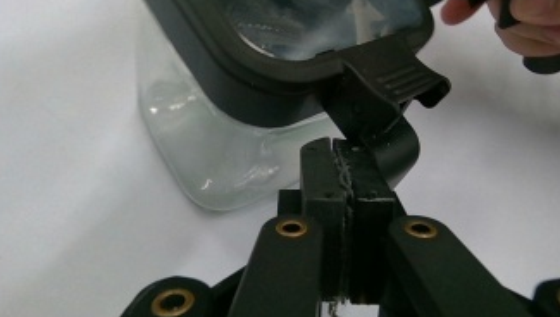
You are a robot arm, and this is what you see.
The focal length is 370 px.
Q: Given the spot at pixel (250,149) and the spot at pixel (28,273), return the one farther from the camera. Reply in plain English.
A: Farther: the spot at pixel (250,149)
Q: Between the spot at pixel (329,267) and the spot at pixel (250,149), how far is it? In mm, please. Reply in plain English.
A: I'd say 96 mm.
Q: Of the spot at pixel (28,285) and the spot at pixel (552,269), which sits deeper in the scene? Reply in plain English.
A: The spot at pixel (552,269) is more distant.
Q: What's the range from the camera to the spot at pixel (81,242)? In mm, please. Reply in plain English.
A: I'd estimate 132 mm.
